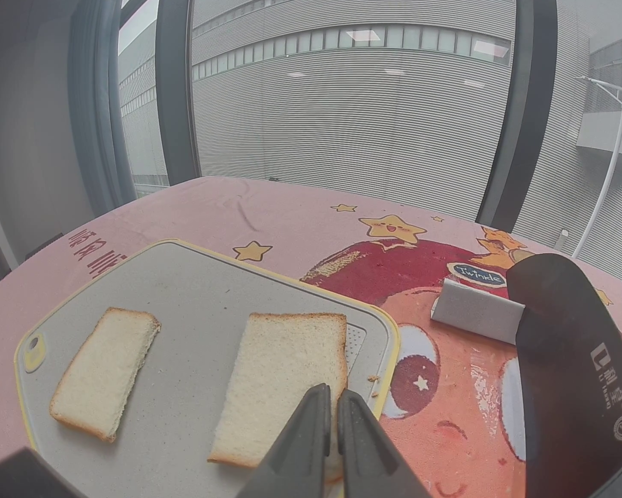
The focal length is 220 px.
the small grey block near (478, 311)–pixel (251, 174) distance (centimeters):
108.0
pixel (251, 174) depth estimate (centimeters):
104.4
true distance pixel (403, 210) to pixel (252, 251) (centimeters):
23.1
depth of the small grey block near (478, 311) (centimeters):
11.6
